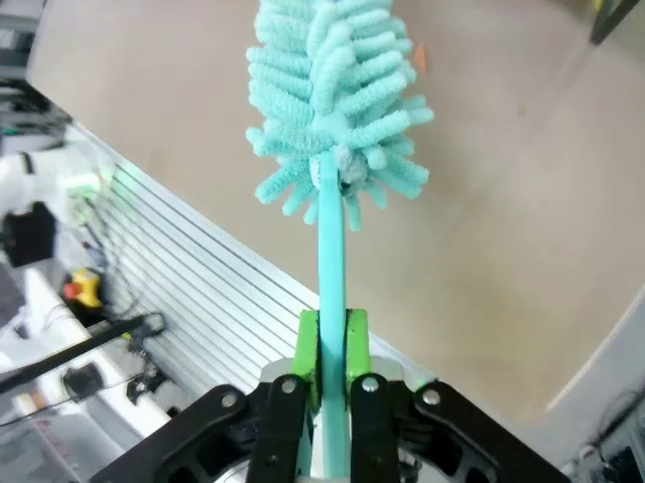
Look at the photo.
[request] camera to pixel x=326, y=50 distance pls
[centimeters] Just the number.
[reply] 13.9
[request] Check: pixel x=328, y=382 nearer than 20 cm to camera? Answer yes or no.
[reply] Yes
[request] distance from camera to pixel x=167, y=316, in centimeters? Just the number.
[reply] 74.5
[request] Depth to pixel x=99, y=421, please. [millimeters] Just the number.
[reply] 821
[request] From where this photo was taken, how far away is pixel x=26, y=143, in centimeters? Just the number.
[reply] 167.1
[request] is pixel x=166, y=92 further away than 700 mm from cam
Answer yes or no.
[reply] No
